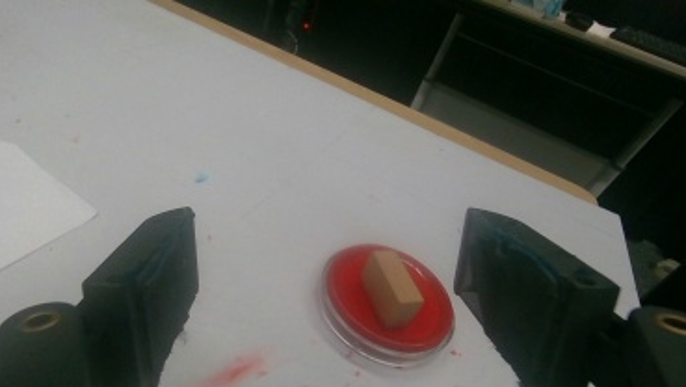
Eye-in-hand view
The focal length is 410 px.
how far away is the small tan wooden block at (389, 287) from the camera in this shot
0.209 meters

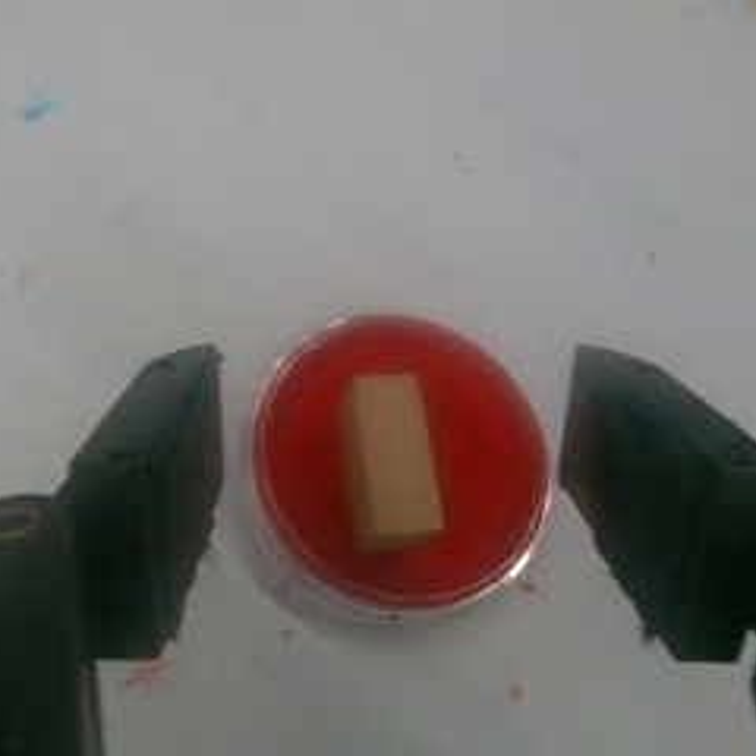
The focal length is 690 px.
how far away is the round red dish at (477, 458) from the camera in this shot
0.175 meters

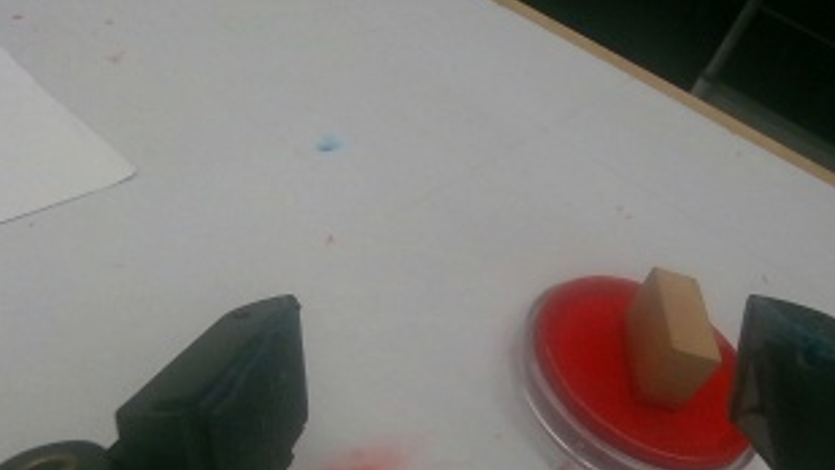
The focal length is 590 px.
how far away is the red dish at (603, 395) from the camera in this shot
0.168 meters

